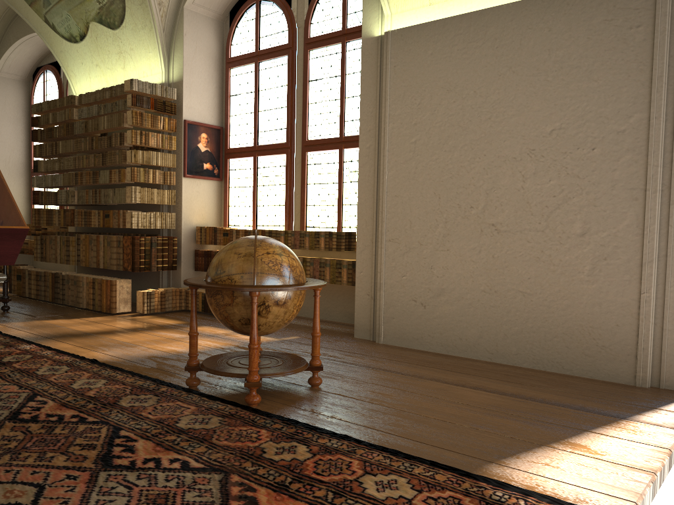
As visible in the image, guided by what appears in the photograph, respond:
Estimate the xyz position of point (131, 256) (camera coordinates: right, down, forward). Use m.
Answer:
(-3.37, -0.13, 9.55)

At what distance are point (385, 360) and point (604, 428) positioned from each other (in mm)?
2644

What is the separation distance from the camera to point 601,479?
349 centimetres

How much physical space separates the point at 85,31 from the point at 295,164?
513cm

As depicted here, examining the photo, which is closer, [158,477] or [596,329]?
[158,477]

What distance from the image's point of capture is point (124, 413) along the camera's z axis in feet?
14.5

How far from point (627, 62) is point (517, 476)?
14.0 ft

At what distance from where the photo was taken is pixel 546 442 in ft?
13.4

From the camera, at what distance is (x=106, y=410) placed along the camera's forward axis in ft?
14.7

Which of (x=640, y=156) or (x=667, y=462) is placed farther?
(x=640, y=156)

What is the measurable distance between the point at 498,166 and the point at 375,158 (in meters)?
1.74

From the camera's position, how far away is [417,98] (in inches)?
281

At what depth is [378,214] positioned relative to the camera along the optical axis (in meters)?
7.66

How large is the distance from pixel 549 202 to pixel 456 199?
1.09 meters

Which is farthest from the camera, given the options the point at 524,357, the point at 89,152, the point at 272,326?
the point at 89,152

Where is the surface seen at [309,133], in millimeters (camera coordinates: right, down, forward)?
(-457, -2134, 9543)

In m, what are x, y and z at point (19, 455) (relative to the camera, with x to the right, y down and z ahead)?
(-1.95, 1.18, 3.59)

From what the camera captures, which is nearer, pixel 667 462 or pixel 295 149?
pixel 667 462

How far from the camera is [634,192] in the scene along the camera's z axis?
223 inches

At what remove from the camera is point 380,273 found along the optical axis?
7564 millimetres

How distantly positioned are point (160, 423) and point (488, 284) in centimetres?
395

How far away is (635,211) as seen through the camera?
5668 mm

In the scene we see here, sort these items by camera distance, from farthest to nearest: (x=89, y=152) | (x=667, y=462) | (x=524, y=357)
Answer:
(x=89, y=152), (x=524, y=357), (x=667, y=462)
